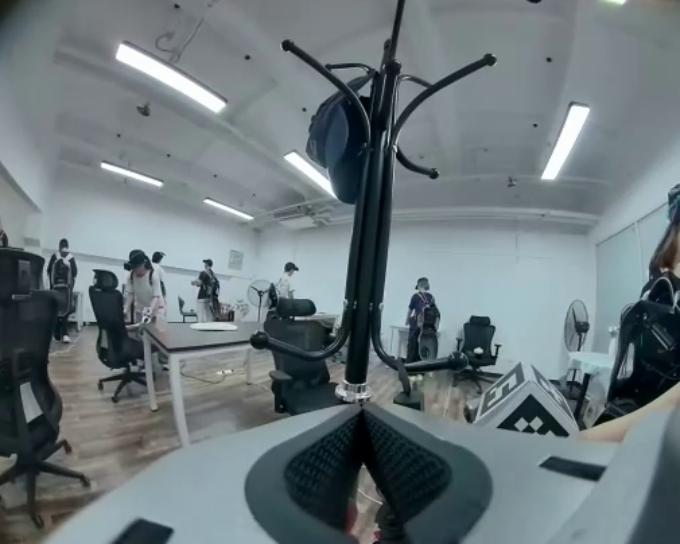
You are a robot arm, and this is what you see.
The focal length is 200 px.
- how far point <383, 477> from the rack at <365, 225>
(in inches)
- Looks like 10.7 in.
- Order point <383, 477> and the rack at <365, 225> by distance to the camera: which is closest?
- Point <383, 477>, I think.
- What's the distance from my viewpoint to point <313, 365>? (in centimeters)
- It's about 159.4 cm away.
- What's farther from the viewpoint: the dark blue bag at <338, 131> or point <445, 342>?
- Point <445, 342> is further away.
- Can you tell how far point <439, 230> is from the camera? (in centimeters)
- 362.6 cm from the camera.
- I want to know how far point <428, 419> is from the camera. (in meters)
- About 0.071 m from the camera.
